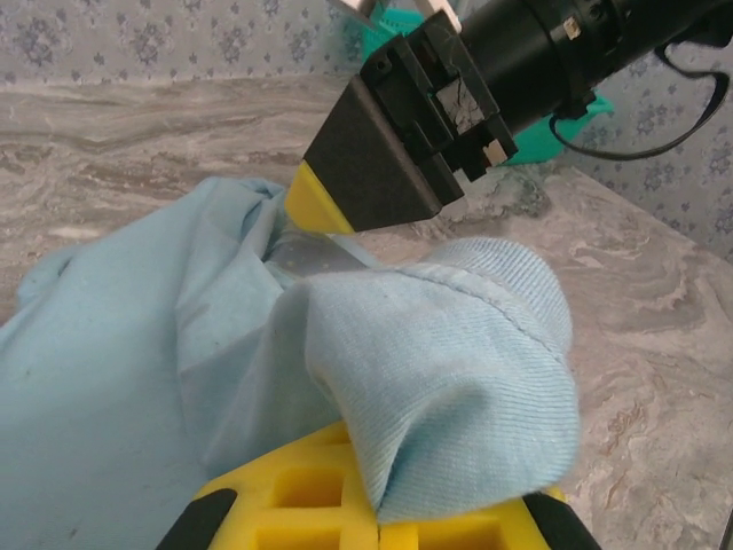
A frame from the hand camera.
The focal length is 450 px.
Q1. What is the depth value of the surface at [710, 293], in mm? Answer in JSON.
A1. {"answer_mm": 527}

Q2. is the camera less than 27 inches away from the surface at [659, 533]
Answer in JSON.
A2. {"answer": true}

